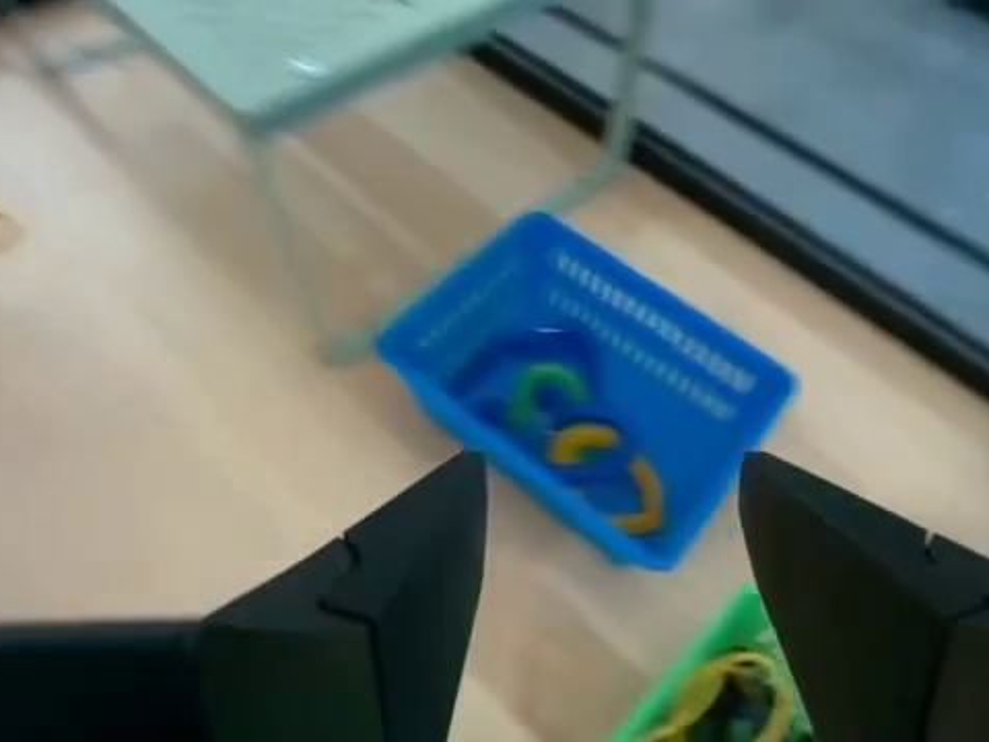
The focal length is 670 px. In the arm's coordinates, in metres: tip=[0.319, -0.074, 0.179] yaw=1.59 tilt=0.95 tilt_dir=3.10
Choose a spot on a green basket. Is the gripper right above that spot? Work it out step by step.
Green basket: at (742, 621)
Where the gripper would land: (549, 679)
Gap right in the image ≈ 0.068 m
Gap up in the image ≈ 0.013 m
Image right, in the arm's axes = (cos(yaw), sin(yaw)) = (cos(1.59), sin(1.59)) = (-0.019, 1.000)
Image up, in the arm's axes = (-sin(yaw), cos(yaw)) = (-1.000, -0.019)
Move = gap right × image right + gap up × image up = 0.068 × (-0.019, 1.000) + 0.013 × (-1.000, -0.019) = (-0.014, 0.068) m
Target = tip + move = (0.319, -0.074) + (-0.014, 0.068) = (0.305, -0.006) m
Length of the move = √((-0.014)² + 0.068²) = 0.069 m
Lined up (within 0.02 m)? 0.069 ≥ 0.02, so no
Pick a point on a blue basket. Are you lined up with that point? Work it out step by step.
Blue basket: at (697, 392)
Where the gripper would land: (549, 679)
Gap right in the image ≈ 0.073 m
Gap up in the image ≈ 0.131 m
Image right, in the arm's axes = (cos(yaw), sin(yaw)) = (cos(1.59), sin(1.59)) = (-0.019, 1.000)
Image up, in the arm's axes = (-sin(yaw), cos(yaw)) = (-1.000, -0.019)
Move = gap right × image right + gap up × image up = 0.073 × (-0.019, 1.000) + 0.131 × (-1.000, -0.019) = (-0.132, 0.071) m
Target = tip + move = (0.319, -0.074) + (-0.132, 0.071) = (0.187, -0.003) m
Length of the move = √((-0.132)² + 0.071²) = 0.150 m
Lined up (within 0.02 m)? 0.150 ≥ 0.02, so no
